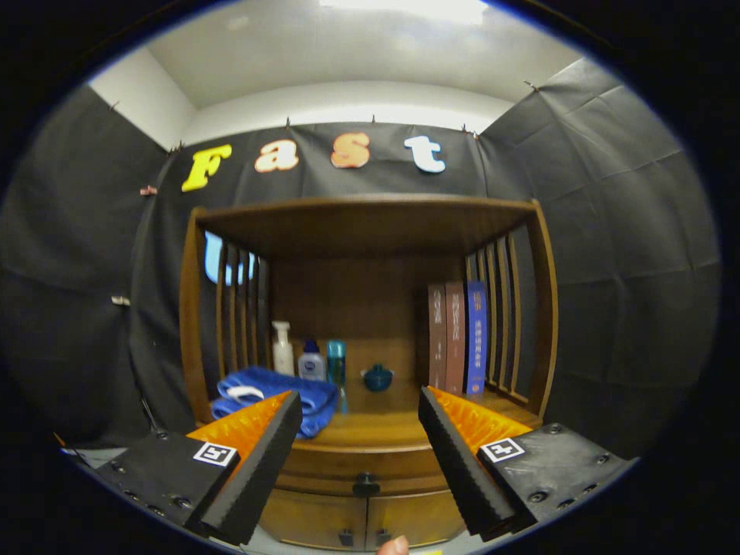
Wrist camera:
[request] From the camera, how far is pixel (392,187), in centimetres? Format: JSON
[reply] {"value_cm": 108}
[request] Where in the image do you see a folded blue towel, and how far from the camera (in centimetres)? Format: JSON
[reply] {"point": [272, 389], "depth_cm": 35}
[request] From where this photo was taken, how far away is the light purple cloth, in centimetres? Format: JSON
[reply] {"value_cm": null}
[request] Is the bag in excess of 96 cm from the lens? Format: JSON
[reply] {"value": null}
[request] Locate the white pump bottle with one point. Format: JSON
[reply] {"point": [282, 348]}
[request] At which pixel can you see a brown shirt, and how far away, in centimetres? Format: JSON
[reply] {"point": null, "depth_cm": null}
